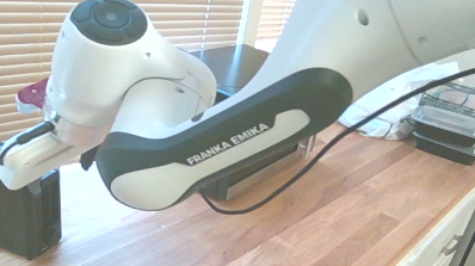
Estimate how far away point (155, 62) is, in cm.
46.9
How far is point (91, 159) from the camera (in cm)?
72.1
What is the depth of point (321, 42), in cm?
35.7
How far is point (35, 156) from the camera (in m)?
0.548
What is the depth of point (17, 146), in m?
0.525
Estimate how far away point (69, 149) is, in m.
0.606
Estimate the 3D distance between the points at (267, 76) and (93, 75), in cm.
17.8
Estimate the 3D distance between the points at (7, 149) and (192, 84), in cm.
21.7
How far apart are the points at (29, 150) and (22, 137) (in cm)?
2.1
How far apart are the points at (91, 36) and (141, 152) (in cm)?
11.5
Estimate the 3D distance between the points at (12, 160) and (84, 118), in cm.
10.0
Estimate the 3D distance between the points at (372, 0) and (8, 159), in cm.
41.7
